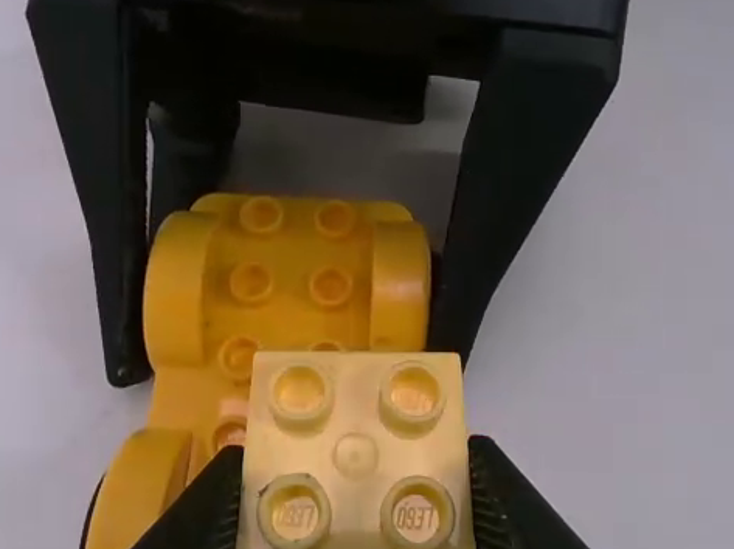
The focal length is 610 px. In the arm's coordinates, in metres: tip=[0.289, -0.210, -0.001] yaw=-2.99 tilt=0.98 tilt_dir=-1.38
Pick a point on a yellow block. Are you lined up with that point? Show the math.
Yellow block: pixel (356, 512)
Spot straight below the gripper: (356, 475)
Error right in the image ~ 0.001 m
Error up in the image ~ -0.006 m
Image right, in the arm's axes = (cos(yaw), sin(yaw)) = (cos(-2.99), sin(-2.99)) = (-0.989, -0.151)
Image up, in the arm's axes = (-sin(yaw), cos(yaw)) = (0.151, -0.989)
Move = error right * image right + error up * image up = 0.001 * (-0.989, -0.151) + (-0.006) * (0.151, -0.989) = (-0.002, 0.006) m
Target = tip + move = (0.289, -0.210) + (-0.002, 0.006) = (0.287, -0.204) m
Distance to move = sqrt((-0.002)**2 + 0.006**2) = 0.006 m
Lined up (within 0.02 m)? 0.006 < 0.02, so yes
